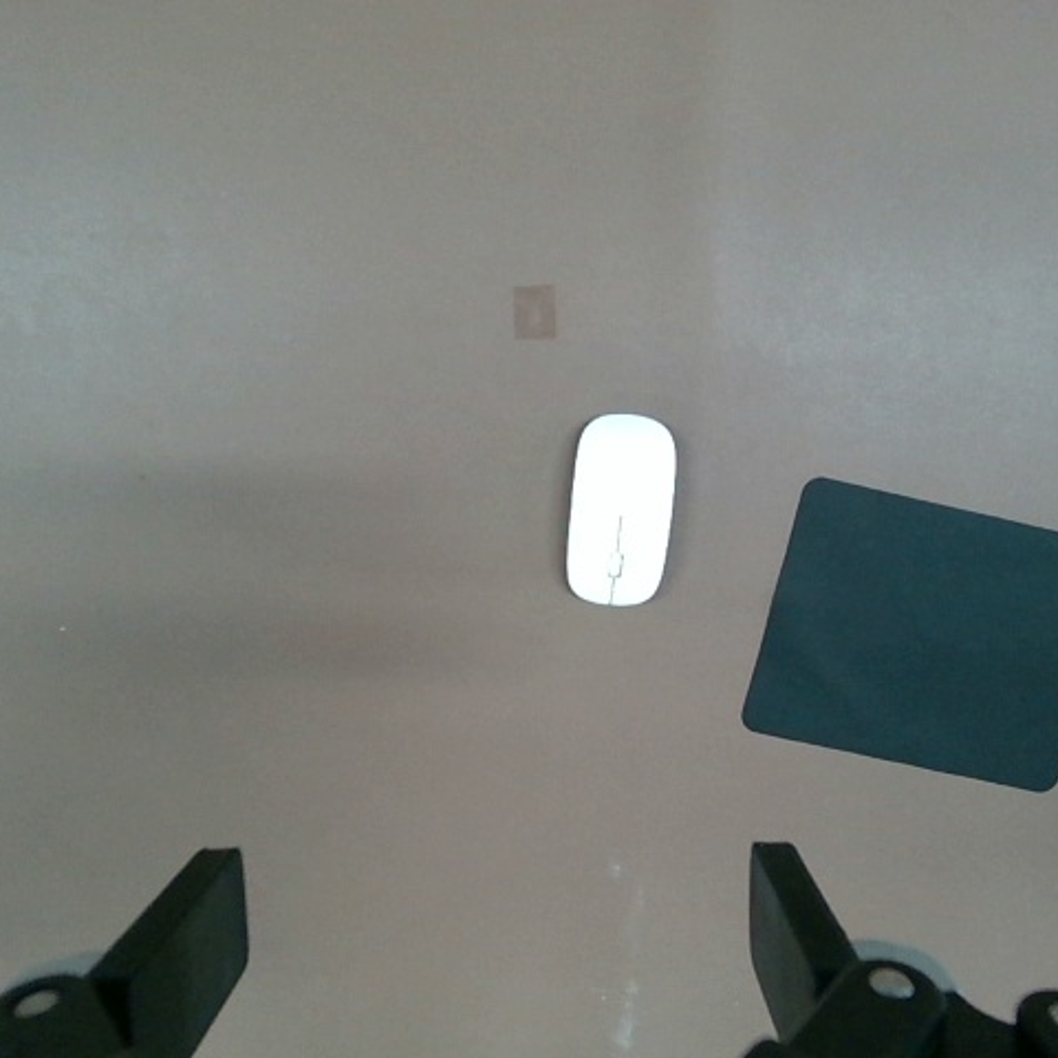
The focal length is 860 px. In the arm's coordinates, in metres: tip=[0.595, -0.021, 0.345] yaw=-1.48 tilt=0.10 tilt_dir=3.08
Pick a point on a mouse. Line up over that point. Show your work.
Mouse: at (624, 463)
Where the gripper would land: (547, 535)
Offset right in the picture ≈ 0.046 m
Offset up in the picture ≈ 0.043 m
Picture right, in the arm's axes = (cos(yaw), sin(yaw)) = (cos(-1.48), sin(-1.48)) = (0.091, -0.996)
Picture up, in the arm's axes = (-sin(yaw), cos(yaw)) = (0.996, 0.091)
Move = offset right × picture right + offset up × picture up = 0.046 × (0.091, -0.996) + 0.043 × (0.996, 0.091) = (0.047, -0.042) m
New position = tip + move = (0.595, -0.021) + (0.047, -0.042) = (0.642, -0.063) m
Distance to move = √(0.047² + (-0.042)²) = 0.063 m
Lined up to begin with (within 0.02 m)? 0.063 ≥ 0.02, so no
